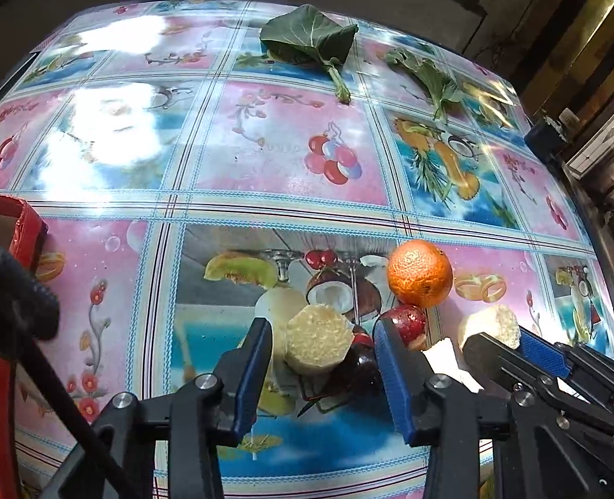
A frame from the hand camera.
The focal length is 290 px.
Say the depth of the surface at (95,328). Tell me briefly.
About 0.114 m from the camera.
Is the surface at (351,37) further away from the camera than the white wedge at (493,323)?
yes
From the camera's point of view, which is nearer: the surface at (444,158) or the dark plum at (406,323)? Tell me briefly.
Pretty sure it's the dark plum at (406,323).
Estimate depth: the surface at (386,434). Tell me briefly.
Close to 0.121 m.
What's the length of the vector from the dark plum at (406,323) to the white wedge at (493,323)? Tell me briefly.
Roughly 0.052 m in a straight line.
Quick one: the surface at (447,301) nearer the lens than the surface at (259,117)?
yes
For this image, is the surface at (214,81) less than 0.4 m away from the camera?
yes
